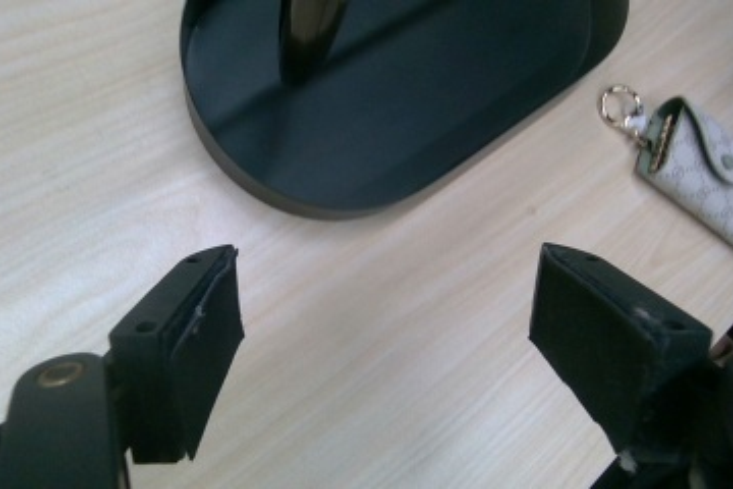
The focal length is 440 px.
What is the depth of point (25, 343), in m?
0.189
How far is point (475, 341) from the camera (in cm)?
24.9
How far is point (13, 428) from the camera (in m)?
0.054
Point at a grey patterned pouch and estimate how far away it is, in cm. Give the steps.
Pixel: (699, 166)
Edge pixels: (673, 198), (725, 130)
Apparent size = sqrt((725 - 673)^2 + (198 - 130)^2) = 86 px
Actual size ≈ 5.9 cm
Depth = focal length * actual size / apparent size = 440 * 5.9 / 86 = 30.2 cm
